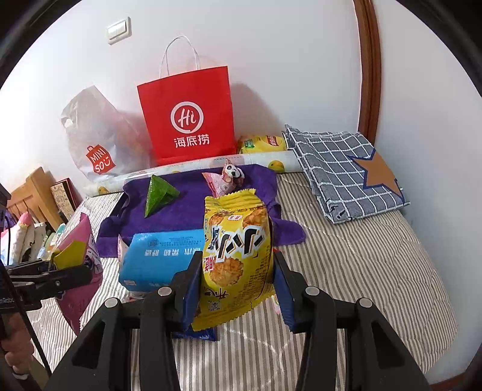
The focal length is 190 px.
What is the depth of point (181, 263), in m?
0.209
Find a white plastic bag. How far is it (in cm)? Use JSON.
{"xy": [106, 148], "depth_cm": 38.9}
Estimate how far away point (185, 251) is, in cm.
22.1
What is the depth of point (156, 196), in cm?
35.9
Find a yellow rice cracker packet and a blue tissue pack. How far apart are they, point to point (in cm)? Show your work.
Yellow rice cracker packet: pixel (236, 280), depth ≈ 8.9 cm
Blue tissue pack: pixel (154, 257), depth ≈ 21.6 cm
Gap in the image plane ≈ 11.0 cm
Depth gap = 21.6 - 8.9 = 12.7 cm
Distance = √(gap in the image plane² + depth gap²) = √(11.0² + 12.7²) = 16.8 cm
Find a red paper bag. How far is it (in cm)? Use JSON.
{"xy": [188, 109], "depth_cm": 38.6}
